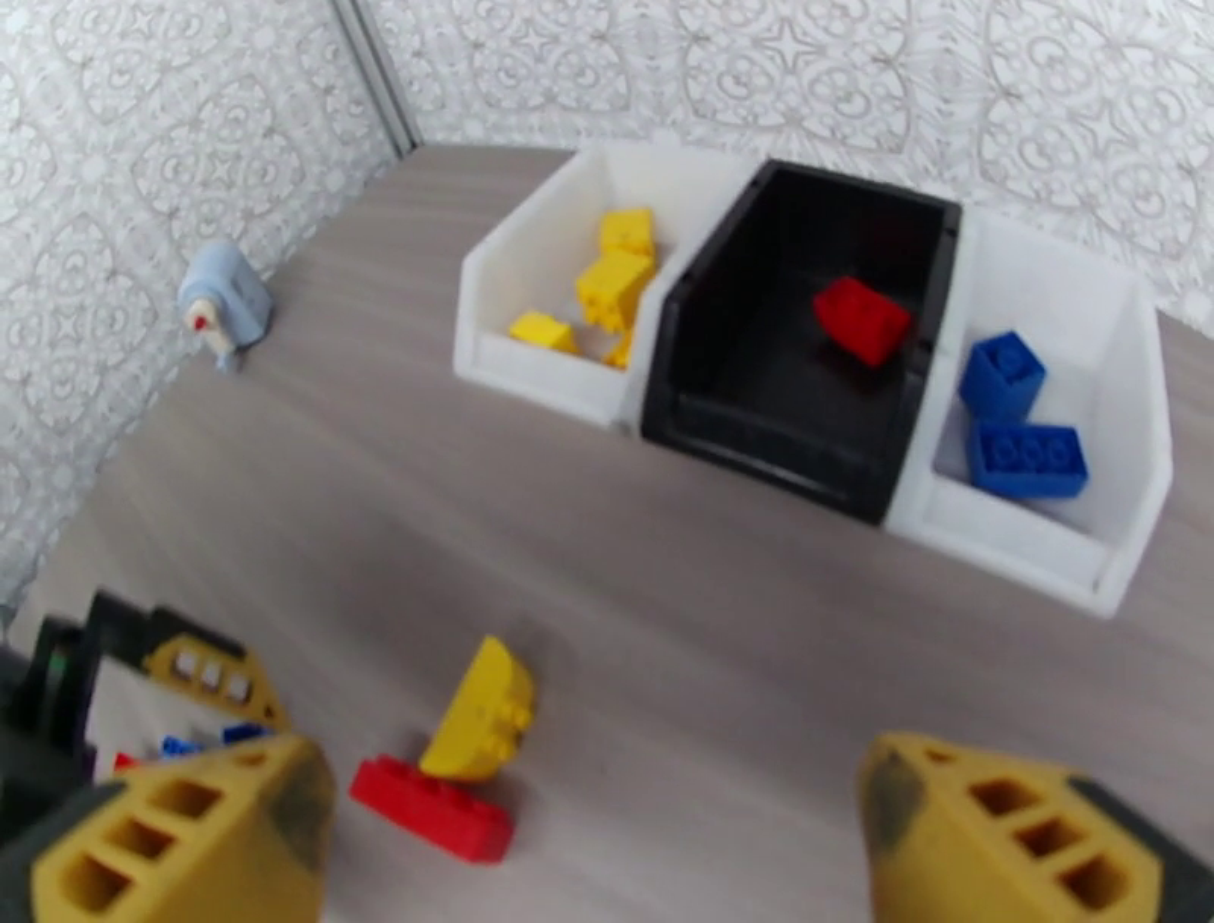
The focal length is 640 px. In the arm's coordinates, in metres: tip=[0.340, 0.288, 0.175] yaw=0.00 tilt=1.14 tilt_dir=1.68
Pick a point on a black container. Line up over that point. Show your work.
Black container: pixel (751, 392)
Where the gripper would land: (702, 834)
Offset right in the image: about 0.044 m
Offset up in the image: about 0.215 m
Image right, in the arm's axes = (cos(yaw), sin(yaw)) = (cos(0.00), sin(0.00)) = (1.000, 0.000)
Image up, in the arm's axes = (-sin(yaw), cos(yaw)) = (0.000, 1.000)
Move = offset right * image right + offset up * image up = 0.044 * (1.000, 0.000) + 0.215 * (0.000, 1.000) = (0.044, 0.215) m
Goal = tip + move = (0.340, 0.288) + (0.044, 0.215) = (0.384, 0.503) m
Length of the move = sqrt(0.044^2 + 0.215^2) = 0.219 m
Lined up before moving (within 0.02 m)? 0.219 >= 0.02, so no
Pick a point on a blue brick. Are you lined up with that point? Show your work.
Blue brick: pixel (1000, 383)
Where the gripper would land: (702, 834)
Offset right in the image: about 0.163 m
Offset up in the image: about 0.165 m
Image right, in the arm's axes = (cos(yaw), sin(yaw)) = (cos(0.00), sin(0.00)) = (1.000, 0.000)
Image up, in the arm's axes = (-sin(yaw), cos(yaw)) = (0.000, 1.000)
Move = offset right * image right + offset up * image up = 0.163 * (1.000, 0.000) + 0.165 * (0.000, 1.000) = (0.163, 0.165) m
Goal = tip + move = (0.340, 0.288) + (0.163, 0.165) = (0.503, 0.453) m
Length of the move = sqrt(0.163^2 + 0.165^2) = 0.232 m
Lined up (within 0.02 m)? 0.232 >= 0.02, so no
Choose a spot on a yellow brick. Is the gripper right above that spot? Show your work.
Yellow brick: pixel (533, 328)
Where the gripper would land: (702, 834)
Offset right in the image: about -0.069 m
Offset up in the image: about 0.258 m
Image right, in the arm's axes = (cos(yaw), sin(yaw)) = (cos(0.00), sin(0.00)) = (1.000, 0.000)
Image up, in the arm's axes = (-sin(yaw), cos(yaw)) = (0.000, 1.000)
Move = offset right * image right + offset up * image up = -0.069 * (1.000, 0.000) + 0.258 * (0.000, 1.000) = (-0.069, 0.258) m
Goal = tip + move = (0.340, 0.288) + (-0.069, 0.258) = (0.271, 0.546) m
Length of the move = sqrt((-0.069)^2 + 0.258^2) = 0.267 m
Lined up (within 0.02 m)? 0.267 >= 0.02, so no
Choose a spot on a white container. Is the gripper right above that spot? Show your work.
White container: pixel (1076, 305)
Where the gripper would land: (702, 834)
Offset right in the image: about 0.245 m
Offset up in the image: about 0.215 m
Image right, in the arm's axes = (cos(yaw), sin(yaw)) = (cos(0.00), sin(0.00)) = (1.000, 0.000)
Image up, in the arm's axes = (-sin(yaw), cos(yaw)) = (0.000, 1.000)
Move = offset right * image right + offset up * image up = 0.245 * (1.000, 0.000) + 0.215 * (0.000, 1.000) = (0.245, 0.215) m
Goal = tip + move = (0.340, 0.288) + (0.245, 0.215) = (0.585, 0.503) m
Length of the move = sqrt(0.245^2 + 0.215^2) = 0.326 m
Lined up (within 0.02 m)? 0.326 >= 0.02, so no
